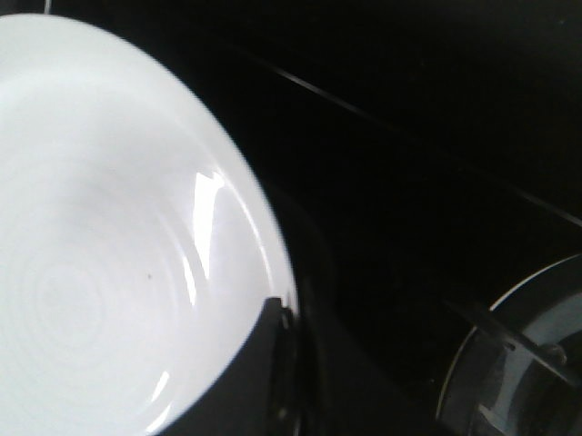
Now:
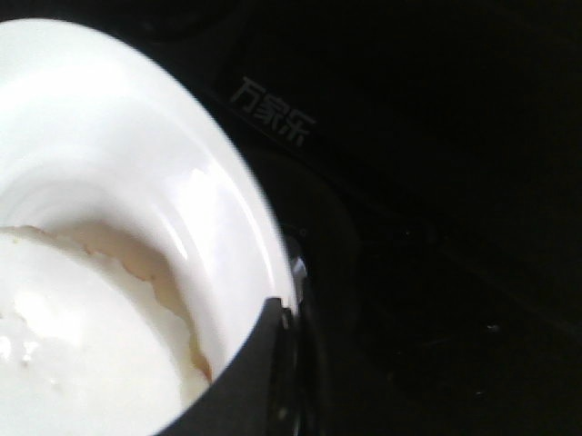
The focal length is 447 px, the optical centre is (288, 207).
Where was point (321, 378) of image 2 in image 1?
on the gripper
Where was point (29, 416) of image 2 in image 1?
out of view
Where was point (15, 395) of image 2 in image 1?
out of view
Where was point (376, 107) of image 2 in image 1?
hidden
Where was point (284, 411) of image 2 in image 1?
on the gripper
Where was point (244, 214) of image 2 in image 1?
moved
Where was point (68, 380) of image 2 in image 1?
out of view
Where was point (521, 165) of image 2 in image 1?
out of view
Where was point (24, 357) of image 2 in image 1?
out of view
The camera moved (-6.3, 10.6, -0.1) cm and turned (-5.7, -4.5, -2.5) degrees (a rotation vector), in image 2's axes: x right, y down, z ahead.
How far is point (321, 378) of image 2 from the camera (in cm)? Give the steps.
Match in image 1: it moves with the camera, so can't triangulate
Estimated depth ≈ 6.3 cm
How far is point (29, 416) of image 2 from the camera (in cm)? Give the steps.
Match in image 1: out of view, so can't triangulate
Estimated depth ≈ 13.2 cm
